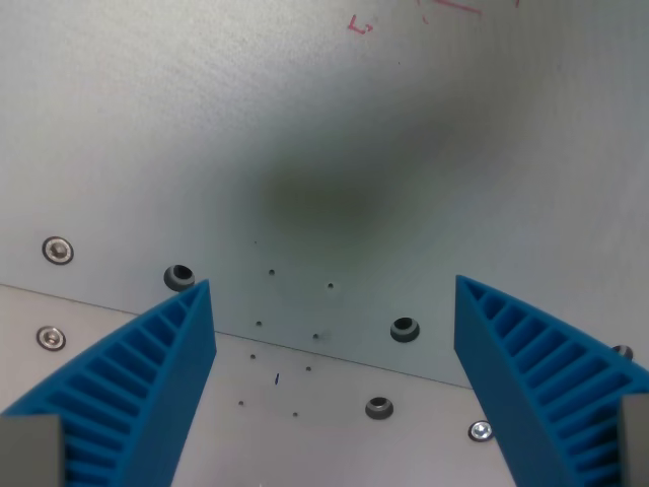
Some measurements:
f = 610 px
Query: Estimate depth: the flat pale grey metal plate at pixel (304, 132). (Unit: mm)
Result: 322 millimeters
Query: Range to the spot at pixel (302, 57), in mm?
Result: 305 millimeters
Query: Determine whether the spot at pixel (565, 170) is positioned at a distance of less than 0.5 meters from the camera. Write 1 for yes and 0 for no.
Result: 1
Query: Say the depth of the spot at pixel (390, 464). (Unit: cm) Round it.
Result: 43 centimeters
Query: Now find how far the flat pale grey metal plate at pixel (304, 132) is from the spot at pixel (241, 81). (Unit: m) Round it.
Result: 0.04 meters
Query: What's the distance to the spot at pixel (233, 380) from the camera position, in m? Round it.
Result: 0.40 meters
